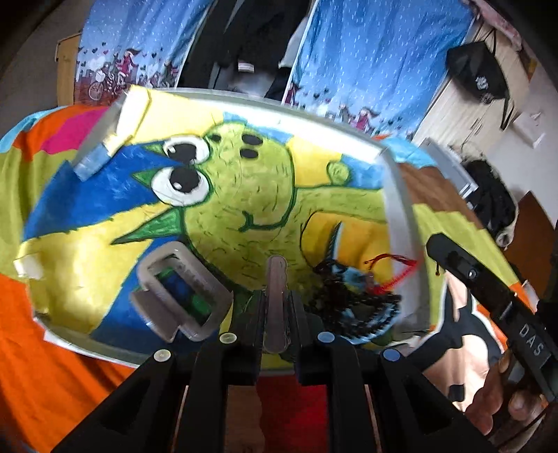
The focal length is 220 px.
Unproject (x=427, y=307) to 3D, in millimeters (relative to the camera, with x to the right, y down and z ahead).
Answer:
(157, 66, 176)

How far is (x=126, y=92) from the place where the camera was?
5.84 inches

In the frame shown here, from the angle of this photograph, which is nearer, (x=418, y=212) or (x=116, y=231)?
(x=116, y=231)

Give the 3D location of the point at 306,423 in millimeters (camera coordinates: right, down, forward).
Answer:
(29, 171, 149)

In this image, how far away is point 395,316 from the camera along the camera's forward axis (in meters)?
0.142

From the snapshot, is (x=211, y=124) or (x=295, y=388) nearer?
(x=295, y=388)

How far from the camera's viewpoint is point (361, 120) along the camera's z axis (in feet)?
2.483

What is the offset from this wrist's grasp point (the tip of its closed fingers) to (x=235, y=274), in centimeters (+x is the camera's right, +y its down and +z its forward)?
(-3.1, -1.1, 3.1)

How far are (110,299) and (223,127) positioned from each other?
0.666ft

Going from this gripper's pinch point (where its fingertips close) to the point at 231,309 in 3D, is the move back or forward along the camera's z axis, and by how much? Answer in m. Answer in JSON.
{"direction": "forward", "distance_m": 0.020}

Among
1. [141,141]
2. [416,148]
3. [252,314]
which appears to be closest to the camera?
[252,314]

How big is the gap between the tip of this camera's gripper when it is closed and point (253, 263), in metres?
0.046

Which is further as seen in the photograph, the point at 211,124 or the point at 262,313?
the point at 211,124

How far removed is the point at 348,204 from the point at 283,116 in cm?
12.7

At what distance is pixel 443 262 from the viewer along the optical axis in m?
0.105

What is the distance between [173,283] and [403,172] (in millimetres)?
451

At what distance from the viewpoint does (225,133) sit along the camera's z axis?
20.7 cm

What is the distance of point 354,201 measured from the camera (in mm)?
228

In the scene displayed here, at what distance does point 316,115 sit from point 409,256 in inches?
7.74

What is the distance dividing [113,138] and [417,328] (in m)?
0.370

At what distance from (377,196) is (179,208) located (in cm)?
22.6

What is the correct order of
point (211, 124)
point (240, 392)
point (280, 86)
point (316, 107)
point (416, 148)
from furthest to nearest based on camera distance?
point (280, 86), point (316, 107), point (416, 148), point (211, 124), point (240, 392)

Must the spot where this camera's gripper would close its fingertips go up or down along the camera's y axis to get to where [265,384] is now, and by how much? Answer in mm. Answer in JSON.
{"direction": "down", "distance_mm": 83}

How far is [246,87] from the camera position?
1003 millimetres

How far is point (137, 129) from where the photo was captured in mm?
172

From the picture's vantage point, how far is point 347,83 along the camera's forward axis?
661 millimetres

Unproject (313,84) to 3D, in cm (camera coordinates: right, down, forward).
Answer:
(14.5, -62.2, 66.2)
